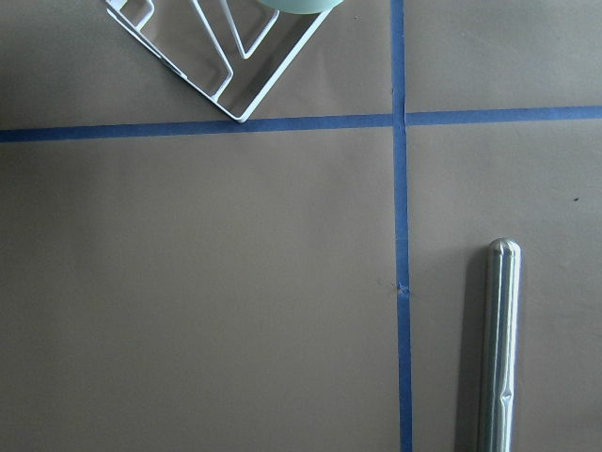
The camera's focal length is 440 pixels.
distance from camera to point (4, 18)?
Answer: 0.337 meters
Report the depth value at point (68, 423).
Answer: 0.354 meters
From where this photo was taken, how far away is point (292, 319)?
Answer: 0.348 meters
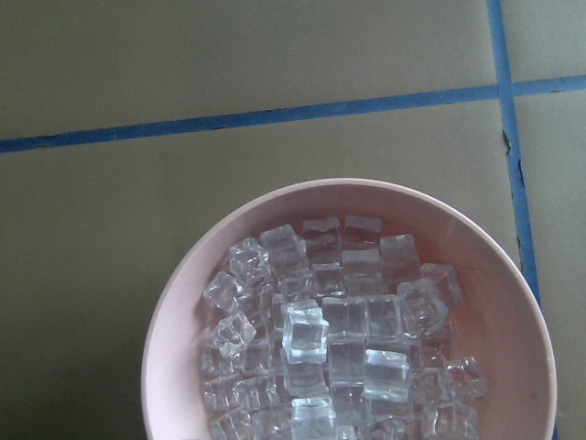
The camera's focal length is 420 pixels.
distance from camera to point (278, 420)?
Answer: 0.253 meters
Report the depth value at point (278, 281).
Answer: 0.258 meters
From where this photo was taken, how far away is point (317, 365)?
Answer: 0.250 meters
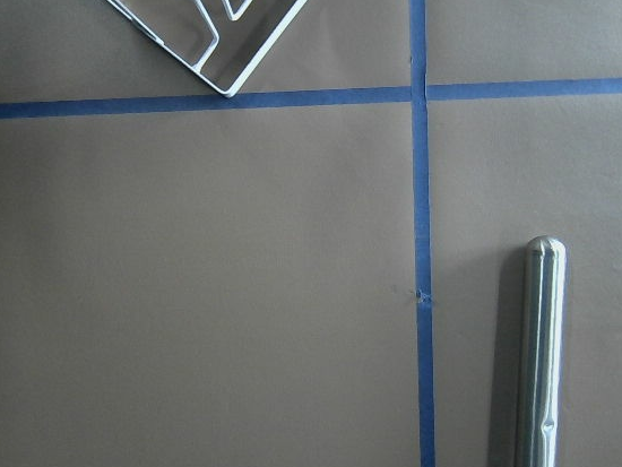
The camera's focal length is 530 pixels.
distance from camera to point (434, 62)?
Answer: 0.335 meters
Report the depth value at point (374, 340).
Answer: 0.349 meters
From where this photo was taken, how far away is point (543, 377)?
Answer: 0.336 meters
